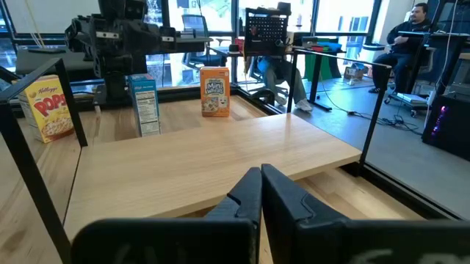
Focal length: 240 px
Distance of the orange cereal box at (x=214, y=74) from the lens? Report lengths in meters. 0.583
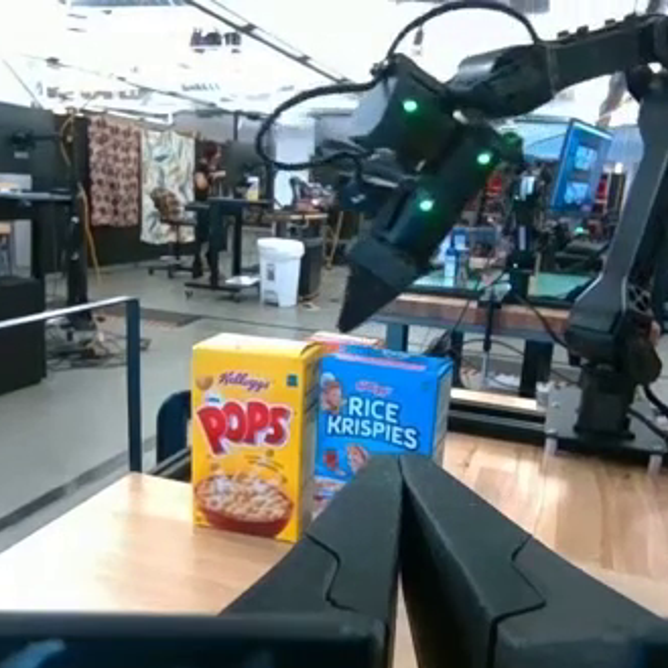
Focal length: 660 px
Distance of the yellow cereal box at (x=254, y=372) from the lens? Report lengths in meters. 0.391
